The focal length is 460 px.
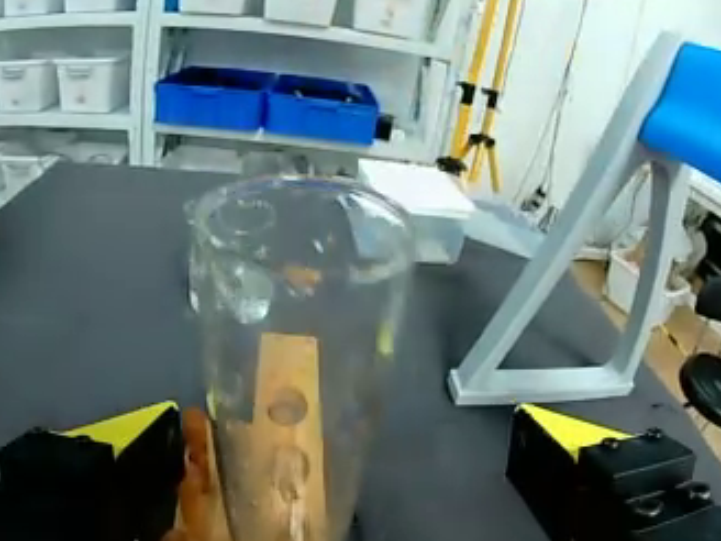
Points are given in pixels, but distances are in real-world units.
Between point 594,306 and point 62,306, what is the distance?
0.517 meters

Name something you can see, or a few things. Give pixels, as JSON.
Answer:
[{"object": "test tube", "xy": [293, 330]}]

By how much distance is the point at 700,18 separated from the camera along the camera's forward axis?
2.044 metres

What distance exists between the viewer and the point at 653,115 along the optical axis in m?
0.207

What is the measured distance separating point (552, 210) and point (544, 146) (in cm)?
40.0

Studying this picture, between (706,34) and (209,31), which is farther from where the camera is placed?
(706,34)

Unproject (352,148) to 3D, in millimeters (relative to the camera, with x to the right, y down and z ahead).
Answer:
(-28, -458, 1702)

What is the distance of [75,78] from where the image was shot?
147.3 centimetres

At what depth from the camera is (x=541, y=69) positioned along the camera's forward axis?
7.084 ft

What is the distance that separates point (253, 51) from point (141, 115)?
2.273ft

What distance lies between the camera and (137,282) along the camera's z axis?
0.369m

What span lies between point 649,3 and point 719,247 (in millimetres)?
1597

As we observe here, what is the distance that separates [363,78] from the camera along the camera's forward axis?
2109 mm

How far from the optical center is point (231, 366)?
2.67 inches

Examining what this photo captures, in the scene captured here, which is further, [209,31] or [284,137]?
[209,31]

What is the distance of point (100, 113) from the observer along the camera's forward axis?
158.2cm

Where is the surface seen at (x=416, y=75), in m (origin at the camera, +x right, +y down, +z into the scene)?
(0.278, -0.947, 2.116)

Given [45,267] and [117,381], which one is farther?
[45,267]
